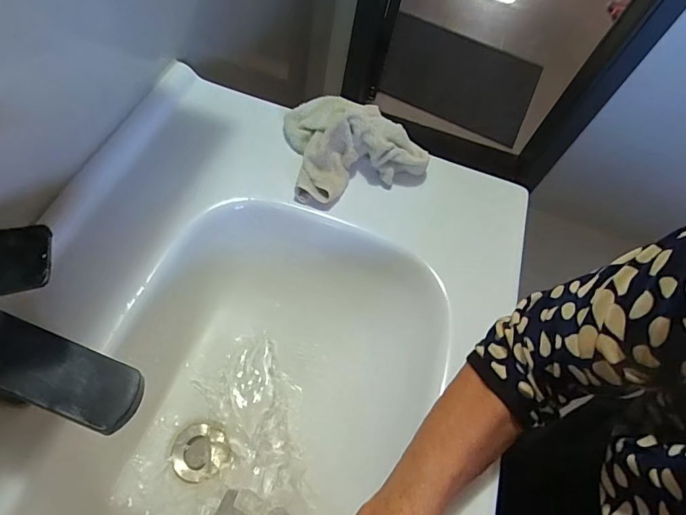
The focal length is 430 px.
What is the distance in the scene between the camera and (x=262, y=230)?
486 millimetres

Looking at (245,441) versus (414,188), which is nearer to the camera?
(245,441)

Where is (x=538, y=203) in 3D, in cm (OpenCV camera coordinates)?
(68.2, -19.2, 154.2)

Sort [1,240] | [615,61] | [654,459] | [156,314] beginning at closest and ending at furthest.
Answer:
1. [1,240]
2. [654,459]
3. [156,314]
4. [615,61]

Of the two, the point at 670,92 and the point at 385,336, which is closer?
the point at 385,336

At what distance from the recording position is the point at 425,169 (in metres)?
0.522

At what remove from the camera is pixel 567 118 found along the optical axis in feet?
4.499

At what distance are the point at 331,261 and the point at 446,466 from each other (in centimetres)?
25.9

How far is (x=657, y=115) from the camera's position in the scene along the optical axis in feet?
4.173

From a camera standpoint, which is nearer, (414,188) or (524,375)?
(524,375)

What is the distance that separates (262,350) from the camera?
513mm

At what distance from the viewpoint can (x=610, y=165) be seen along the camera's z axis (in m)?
1.397

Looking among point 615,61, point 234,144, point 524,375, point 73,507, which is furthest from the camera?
point 615,61

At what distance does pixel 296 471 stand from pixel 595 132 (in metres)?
1.312

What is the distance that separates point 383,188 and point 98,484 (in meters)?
0.440

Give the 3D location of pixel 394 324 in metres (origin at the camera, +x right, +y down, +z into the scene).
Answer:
(0.059, 0.078, 0.505)

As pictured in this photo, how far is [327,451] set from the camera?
46.5 centimetres

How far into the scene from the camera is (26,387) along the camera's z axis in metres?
0.248

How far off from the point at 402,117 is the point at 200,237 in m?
1.386

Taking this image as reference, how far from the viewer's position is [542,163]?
144.1 centimetres

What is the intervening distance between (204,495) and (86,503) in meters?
0.112

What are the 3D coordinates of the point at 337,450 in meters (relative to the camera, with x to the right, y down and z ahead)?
(-0.007, 0.211, 0.466)

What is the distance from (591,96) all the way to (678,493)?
1.292m
